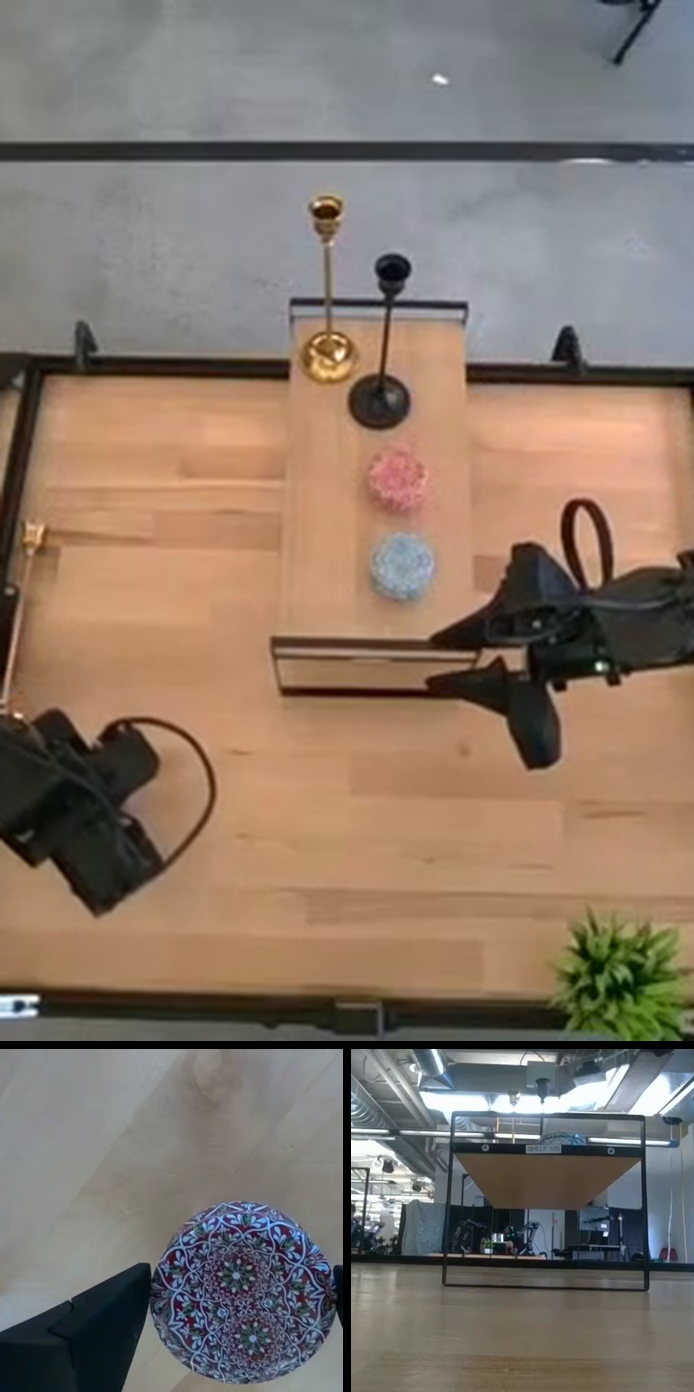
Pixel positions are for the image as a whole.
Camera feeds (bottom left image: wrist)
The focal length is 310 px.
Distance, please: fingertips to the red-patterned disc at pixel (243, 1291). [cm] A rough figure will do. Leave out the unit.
1

